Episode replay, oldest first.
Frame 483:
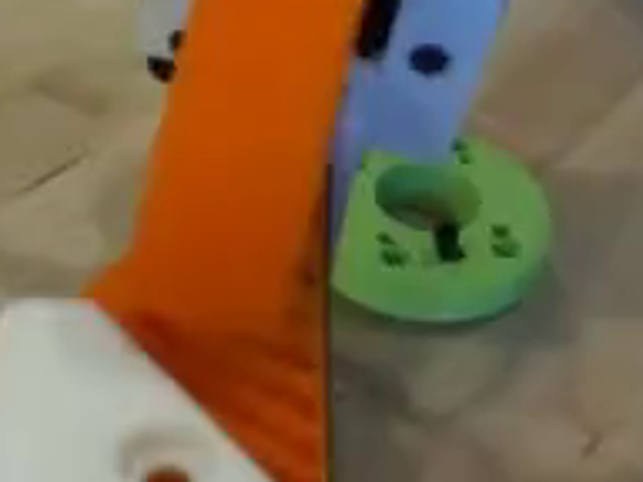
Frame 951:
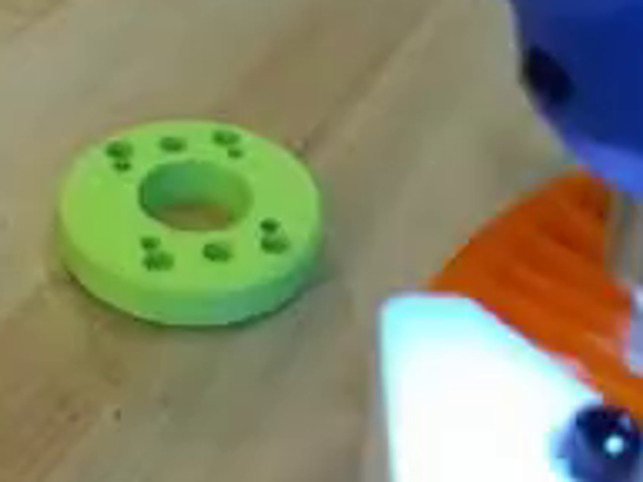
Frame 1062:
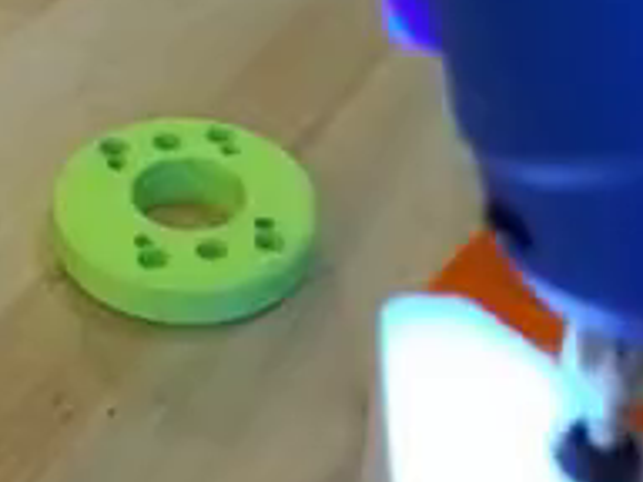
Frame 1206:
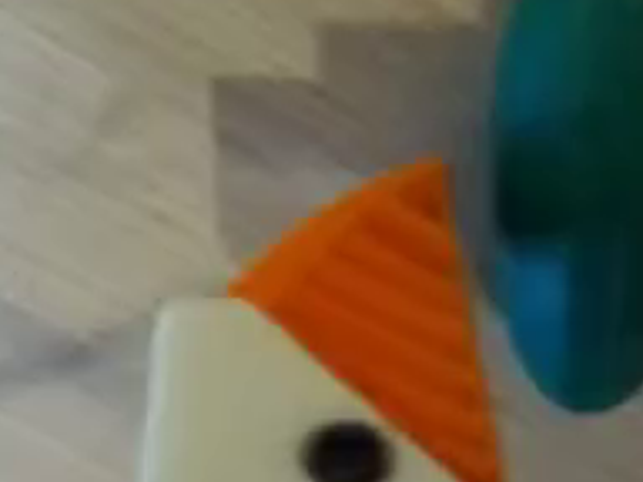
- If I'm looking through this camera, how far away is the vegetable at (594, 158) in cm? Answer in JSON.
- {"answer_cm": 17.9}
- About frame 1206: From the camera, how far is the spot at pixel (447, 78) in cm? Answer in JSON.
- {"answer_cm": 20.6}
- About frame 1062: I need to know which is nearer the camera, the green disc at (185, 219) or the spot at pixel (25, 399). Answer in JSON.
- {"answer": "spot at pixel (25, 399)"}
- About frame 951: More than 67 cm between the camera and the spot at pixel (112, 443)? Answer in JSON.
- {"answer": false}
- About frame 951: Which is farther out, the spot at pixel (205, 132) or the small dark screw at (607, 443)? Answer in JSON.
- {"answer": "spot at pixel (205, 132)"}
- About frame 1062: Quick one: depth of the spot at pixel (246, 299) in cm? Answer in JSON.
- {"answer_cm": 38.9}
